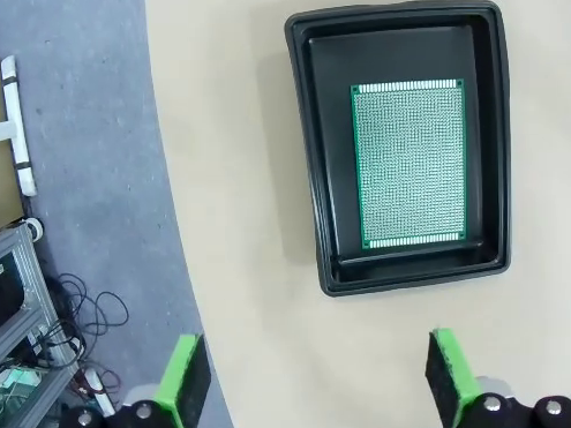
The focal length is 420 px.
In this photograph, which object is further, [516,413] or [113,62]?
[113,62]

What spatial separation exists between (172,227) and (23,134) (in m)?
0.637

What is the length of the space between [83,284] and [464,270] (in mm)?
1433

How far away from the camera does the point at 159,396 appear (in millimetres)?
118

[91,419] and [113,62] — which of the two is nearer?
[91,419]

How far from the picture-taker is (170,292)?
4.448 feet

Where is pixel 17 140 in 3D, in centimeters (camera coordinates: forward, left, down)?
(121.0, 92.8, -25.0)

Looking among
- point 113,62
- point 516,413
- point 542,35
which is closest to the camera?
point 516,413

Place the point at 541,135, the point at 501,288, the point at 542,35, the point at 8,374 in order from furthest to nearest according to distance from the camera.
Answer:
the point at 8,374 → the point at 501,288 → the point at 541,135 → the point at 542,35

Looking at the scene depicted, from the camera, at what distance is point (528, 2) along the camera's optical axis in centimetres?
23.7

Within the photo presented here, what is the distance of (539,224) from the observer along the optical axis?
0.947ft

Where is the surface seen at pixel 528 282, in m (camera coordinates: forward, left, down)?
(0.305, -0.204, 0.058)

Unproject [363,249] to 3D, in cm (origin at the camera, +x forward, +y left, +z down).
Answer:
(30.6, -5.8, 2.7)

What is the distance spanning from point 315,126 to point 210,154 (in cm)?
8.3

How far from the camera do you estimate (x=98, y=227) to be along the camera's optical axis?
1.311 metres

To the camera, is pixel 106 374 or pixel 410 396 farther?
pixel 106 374

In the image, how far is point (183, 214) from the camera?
0.313 metres

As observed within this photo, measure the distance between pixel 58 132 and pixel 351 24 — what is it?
1271 mm

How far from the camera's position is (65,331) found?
1.377 m

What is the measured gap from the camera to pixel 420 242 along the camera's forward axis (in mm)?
300

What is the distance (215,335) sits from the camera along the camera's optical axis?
1.139ft

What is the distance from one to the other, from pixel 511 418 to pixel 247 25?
0.269 metres

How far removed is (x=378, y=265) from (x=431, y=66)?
0.148 m
